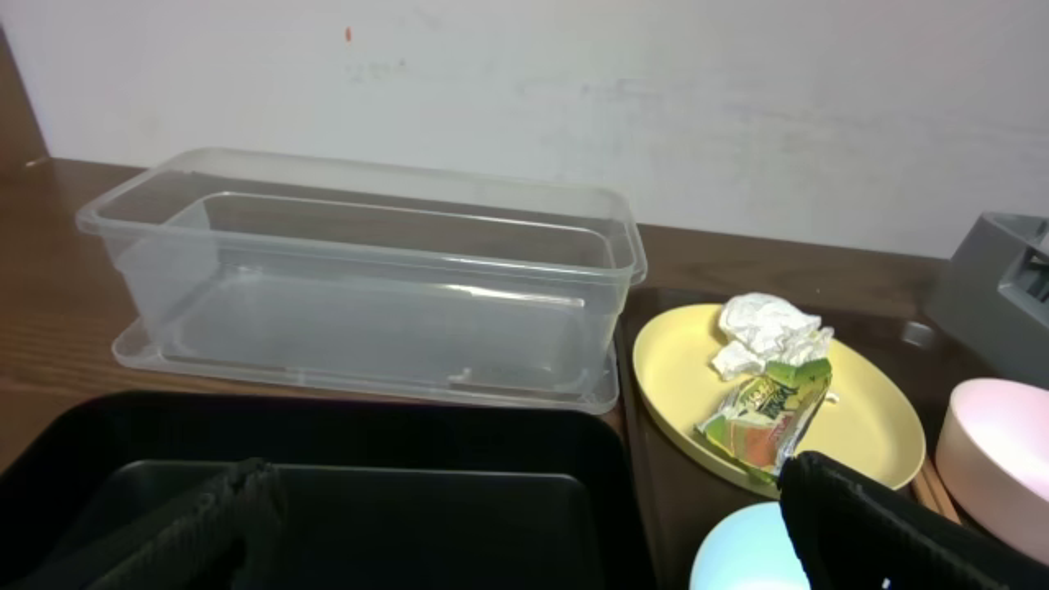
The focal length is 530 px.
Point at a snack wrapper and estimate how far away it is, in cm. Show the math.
Pixel: (756, 426)
Edge pixels: (744, 382), (805, 429)
Apparent size = √((805 - 744)² + (429 - 382)²) = 77 px
Actual size ≈ 4.9 cm
Depth = focal length · actual size / apparent size = 530 · 4.9 / 77 = 33.7 cm
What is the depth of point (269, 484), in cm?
9.5
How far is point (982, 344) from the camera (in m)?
0.443
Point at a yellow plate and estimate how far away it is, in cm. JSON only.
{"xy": [864, 431], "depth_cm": 35.2}
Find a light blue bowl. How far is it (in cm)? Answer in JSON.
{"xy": [744, 558], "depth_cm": 24.1}
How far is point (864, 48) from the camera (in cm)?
52.4
